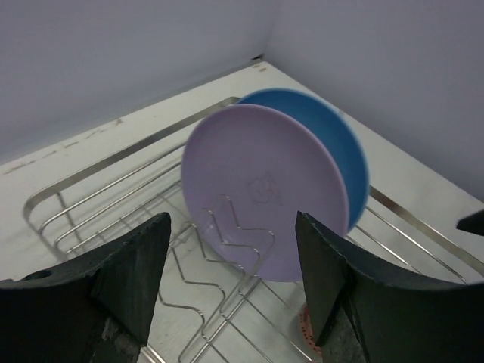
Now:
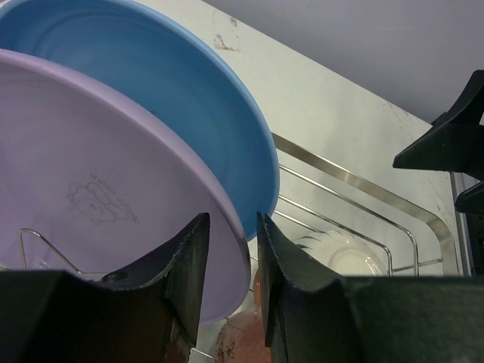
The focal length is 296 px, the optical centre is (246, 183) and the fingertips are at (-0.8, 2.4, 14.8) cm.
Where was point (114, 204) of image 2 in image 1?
[272, 191]
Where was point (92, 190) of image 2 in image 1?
[263, 182]
